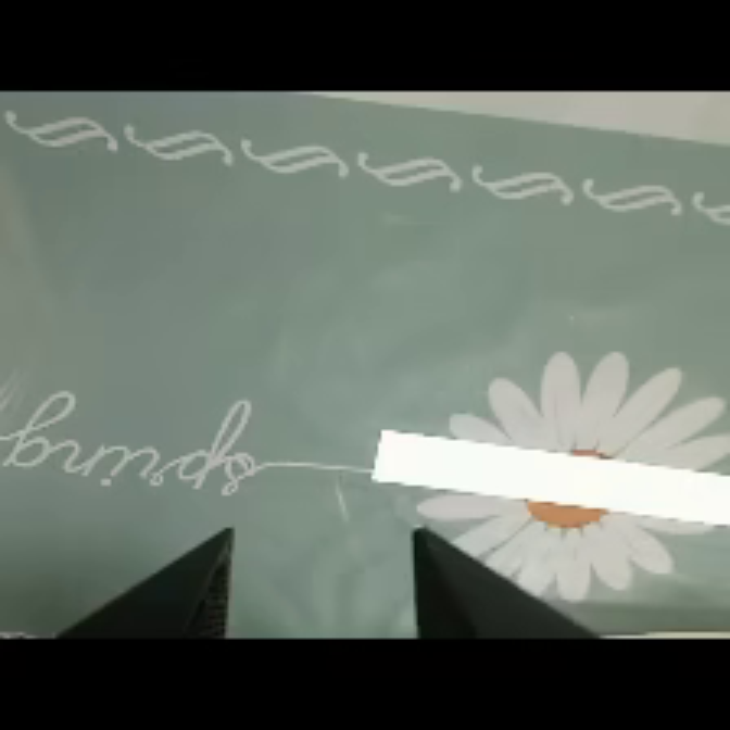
Prompt: How distant is the surface at 226,131 from the surface at 76,131?
Response: 4.5cm

Prompt: Can you tell how much farther the camera is from the surface at 363,555 than from the surface at 76,131?
Response: 8.6cm

Prompt: Guess how far the surface at 699,441 is from the lens.
Response: 27.7cm

Prompt: How far does the camera sit from the surface at 311,496?
Response: 29.6cm

Prompt: What's the camera's distance to the surface at 294,311?
Response: 25.4cm

Prompt: So how far away from us is the surface at 226,131 in this picture?
Response: 22.3cm

Prompt: Judging from the image, how far is the surface at 311,496 from the surface at 27,617?
Response: 14.2cm

Prompt: Guess how far the surface at 27,617 is from the lens.
Response: 33.0cm

